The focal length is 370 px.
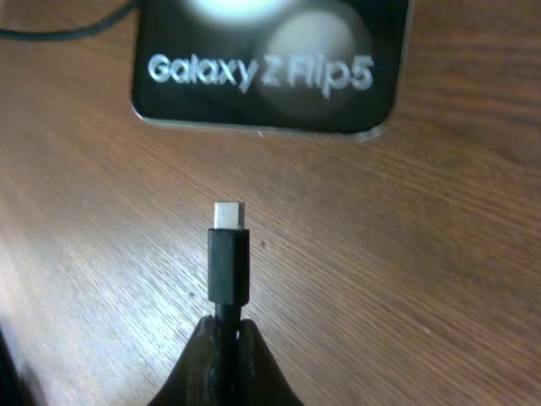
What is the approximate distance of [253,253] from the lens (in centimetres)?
18.6

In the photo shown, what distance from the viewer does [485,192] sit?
0.13 m

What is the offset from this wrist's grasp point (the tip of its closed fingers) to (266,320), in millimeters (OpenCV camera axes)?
(8, 22, 81)

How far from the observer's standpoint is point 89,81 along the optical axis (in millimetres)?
325

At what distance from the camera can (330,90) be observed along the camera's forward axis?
0.08 meters

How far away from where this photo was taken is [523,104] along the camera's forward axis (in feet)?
0.43

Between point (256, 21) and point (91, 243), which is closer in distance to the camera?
point (256, 21)

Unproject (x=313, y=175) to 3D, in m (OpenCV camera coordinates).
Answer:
(0.020, -0.013, 0.173)

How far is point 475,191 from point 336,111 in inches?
3.05

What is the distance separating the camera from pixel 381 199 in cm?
15.3

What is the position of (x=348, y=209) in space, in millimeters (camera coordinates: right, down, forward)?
(33, 3, 160)

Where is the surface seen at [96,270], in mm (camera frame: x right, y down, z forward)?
(-133, 52, 268)

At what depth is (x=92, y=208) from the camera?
0.29 meters

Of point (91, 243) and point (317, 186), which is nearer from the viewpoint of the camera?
point (317, 186)

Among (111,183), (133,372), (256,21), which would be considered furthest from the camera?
(111,183)

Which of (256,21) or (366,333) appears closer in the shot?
(256,21)

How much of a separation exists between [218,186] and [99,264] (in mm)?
130

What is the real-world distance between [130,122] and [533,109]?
24.4 cm

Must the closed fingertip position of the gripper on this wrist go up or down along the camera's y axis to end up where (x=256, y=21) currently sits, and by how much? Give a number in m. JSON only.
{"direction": "up", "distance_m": 0.078}

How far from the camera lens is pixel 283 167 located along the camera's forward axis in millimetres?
183

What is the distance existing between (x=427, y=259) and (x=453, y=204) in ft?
0.07

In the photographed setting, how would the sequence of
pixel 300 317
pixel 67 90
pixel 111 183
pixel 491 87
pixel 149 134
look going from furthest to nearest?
pixel 67 90 → pixel 111 183 → pixel 149 134 → pixel 300 317 → pixel 491 87

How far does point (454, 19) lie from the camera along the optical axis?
147mm

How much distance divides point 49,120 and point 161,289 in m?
0.27

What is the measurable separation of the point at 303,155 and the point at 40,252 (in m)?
0.29

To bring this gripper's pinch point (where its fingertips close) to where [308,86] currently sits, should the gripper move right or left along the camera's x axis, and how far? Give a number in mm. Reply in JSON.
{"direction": "right", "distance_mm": 18}

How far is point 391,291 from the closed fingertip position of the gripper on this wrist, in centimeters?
7.5
